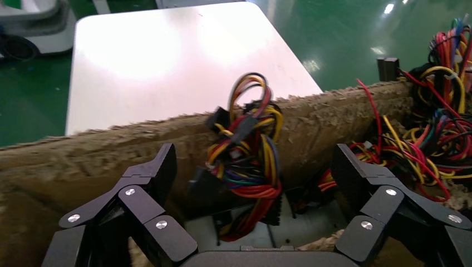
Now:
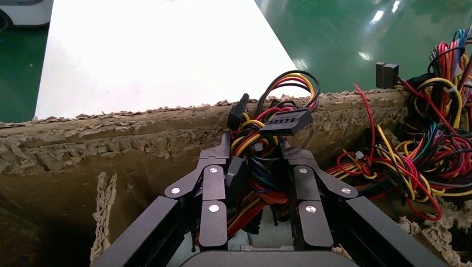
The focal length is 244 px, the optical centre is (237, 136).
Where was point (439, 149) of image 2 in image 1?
[446, 133]
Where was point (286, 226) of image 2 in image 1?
[304, 219]
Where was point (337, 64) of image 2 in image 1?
[349, 62]
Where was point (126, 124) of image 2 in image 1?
[152, 131]
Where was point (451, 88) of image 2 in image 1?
[452, 75]
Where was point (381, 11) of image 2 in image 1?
[391, 4]
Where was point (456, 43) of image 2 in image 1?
[453, 32]
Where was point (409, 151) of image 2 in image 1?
[417, 138]
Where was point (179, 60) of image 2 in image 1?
[192, 71]
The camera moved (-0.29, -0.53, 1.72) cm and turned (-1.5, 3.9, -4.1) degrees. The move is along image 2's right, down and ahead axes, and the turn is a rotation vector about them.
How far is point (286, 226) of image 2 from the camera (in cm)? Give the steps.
Same point in image 1: (304, 219)
Lens distortion: small
Corrected for the turn = (304, 219) rotated by (1.5, -3.9, 4.1) degrees = (280, 215)
Shift in y = 215 - 226 = -11 px
Pixels from centre = 215 - 136 = 79 px
Depth = (focal length * move down - pixels from centre * move ahead) / shift = (244 * (-0.53) - 79 * 1.72) / (-11) = (-129.32 - 135.88) / (-11) = -265.2 / (-11) = 24.1 cm
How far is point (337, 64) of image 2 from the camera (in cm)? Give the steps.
Same point in image 1: (349, 62)
Lens distortion: small
Corrected for the turn = (349, 62) rotated by (1.5, -3.9, 4.1) degrees = (335, 65)
Shift in x = 335 - 337 = -2 px, too small to triangulate
Depth ~ 184.0 cm
